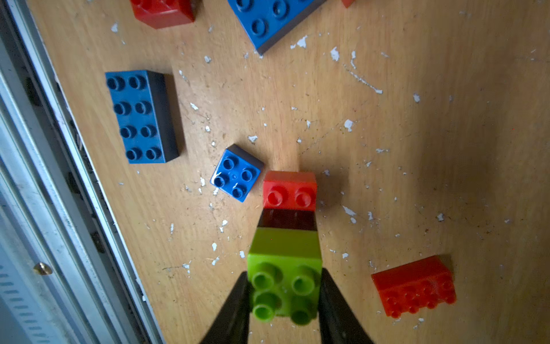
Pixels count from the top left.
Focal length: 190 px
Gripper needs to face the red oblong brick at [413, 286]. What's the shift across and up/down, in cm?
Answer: To point right at the red oblong brick at [413, 286], I need to shift 12.1 cm right and 7.8 cm down.
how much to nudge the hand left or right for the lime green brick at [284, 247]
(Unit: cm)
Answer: Seen from the wrist camera, the lime green brick at [284, 247] is offset from the fingertips by 0.2 cm right.
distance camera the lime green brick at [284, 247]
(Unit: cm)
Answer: The distance between the camera and the lime green brick at [284, 247] comes out to 8.4 cm.
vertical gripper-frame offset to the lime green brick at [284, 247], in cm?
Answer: In the tool frame, the up-or-down offset from the tool line to the lime green brick at [284, 247] is 2.2 cm up.
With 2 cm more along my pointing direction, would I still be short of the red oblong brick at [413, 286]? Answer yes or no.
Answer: yes
